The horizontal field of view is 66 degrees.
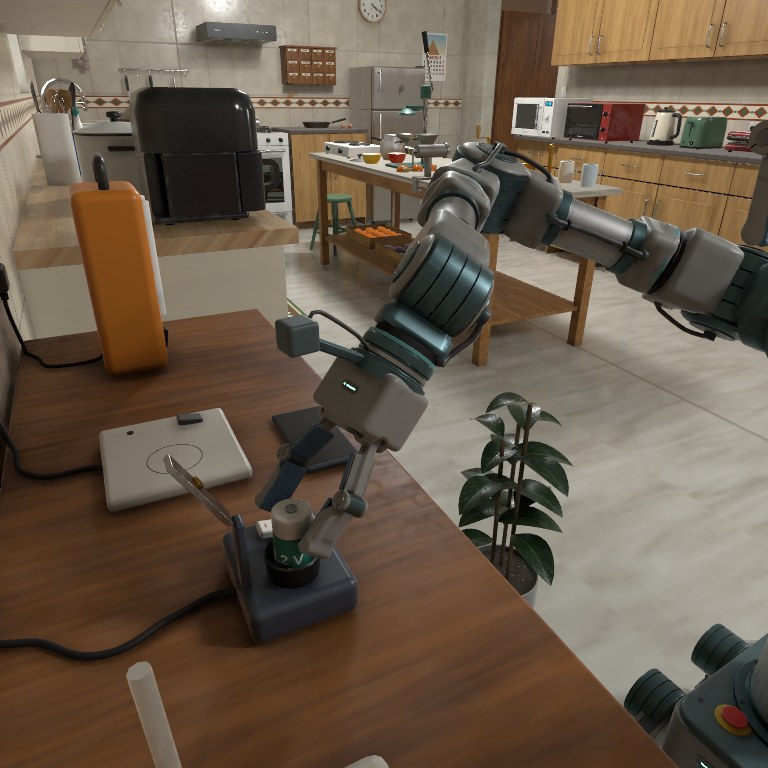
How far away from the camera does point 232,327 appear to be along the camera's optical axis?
1.093m

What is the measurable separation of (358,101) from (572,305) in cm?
385.5

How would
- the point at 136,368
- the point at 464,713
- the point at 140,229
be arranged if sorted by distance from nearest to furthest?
the point at 464,713, the point at 140,229, the point at 136,368

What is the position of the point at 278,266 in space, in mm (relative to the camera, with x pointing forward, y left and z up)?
(1493, 266, 296)

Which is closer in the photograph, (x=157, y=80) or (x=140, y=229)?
(x=140, y=229)

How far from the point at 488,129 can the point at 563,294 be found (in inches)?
130.20

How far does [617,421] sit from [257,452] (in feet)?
6.807

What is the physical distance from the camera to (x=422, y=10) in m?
6.078

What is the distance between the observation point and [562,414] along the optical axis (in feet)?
8.223

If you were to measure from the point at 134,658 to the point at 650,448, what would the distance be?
2.186 meters

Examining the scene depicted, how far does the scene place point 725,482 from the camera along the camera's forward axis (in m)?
2.074

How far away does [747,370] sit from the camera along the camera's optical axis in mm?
2931

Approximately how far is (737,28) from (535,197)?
3.929 meters

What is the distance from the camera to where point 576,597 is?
159.1 centimetres

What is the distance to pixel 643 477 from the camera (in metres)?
2.096

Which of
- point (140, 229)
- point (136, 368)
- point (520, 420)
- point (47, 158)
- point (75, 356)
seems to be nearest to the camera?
point (140, 229)

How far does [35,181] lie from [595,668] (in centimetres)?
240.7

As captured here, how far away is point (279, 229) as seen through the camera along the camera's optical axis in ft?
4.778

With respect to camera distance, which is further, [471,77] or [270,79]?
[471,77]

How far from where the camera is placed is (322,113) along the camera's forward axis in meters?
6.045

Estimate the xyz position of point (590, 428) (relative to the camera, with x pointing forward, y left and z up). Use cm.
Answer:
(240.3, -83.8, -18.1)

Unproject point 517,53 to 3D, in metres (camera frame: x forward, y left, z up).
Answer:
(6.289, -1.418, 3.512)

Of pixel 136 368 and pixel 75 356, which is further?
pixel 75 356
